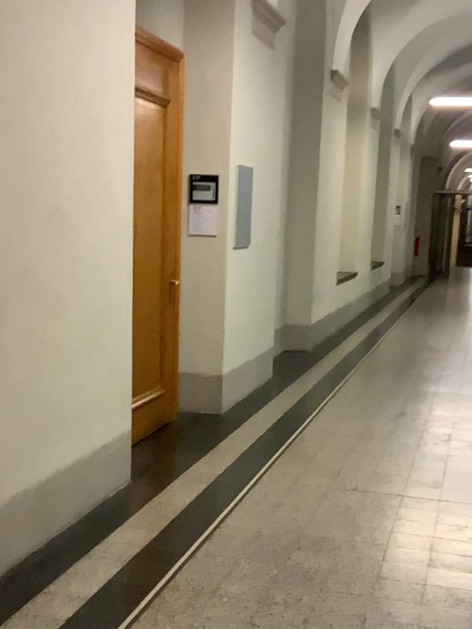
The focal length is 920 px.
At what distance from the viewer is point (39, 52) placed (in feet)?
12.8

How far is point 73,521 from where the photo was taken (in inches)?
172

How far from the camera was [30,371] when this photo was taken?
394 centimetres

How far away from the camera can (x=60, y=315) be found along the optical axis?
13.7 ft

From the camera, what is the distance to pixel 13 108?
3.69 meters

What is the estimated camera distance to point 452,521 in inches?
177

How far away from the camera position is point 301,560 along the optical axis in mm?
3978
